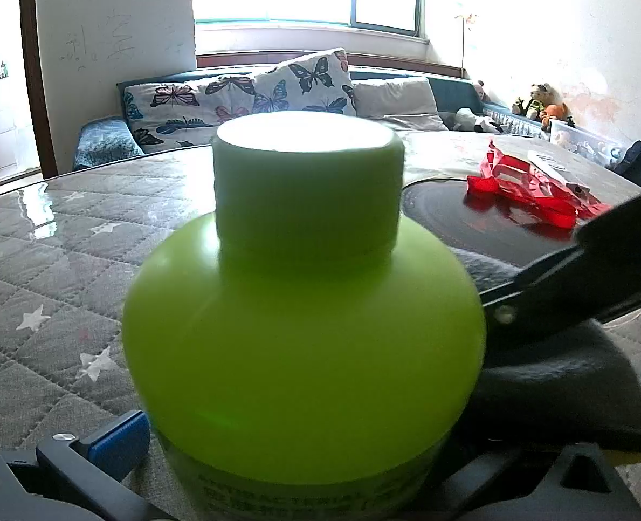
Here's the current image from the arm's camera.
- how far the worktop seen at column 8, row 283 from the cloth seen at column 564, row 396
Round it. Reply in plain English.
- 34 centimeters
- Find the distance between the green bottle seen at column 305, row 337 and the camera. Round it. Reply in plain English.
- Somewhere near 6 centimeters.
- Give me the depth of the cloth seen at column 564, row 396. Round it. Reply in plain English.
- It's 9 centimeters away.
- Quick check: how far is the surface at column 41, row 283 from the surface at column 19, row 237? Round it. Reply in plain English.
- They're about 12 centimeters apart.
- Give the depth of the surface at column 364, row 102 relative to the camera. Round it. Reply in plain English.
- Close to 215 centimeters.
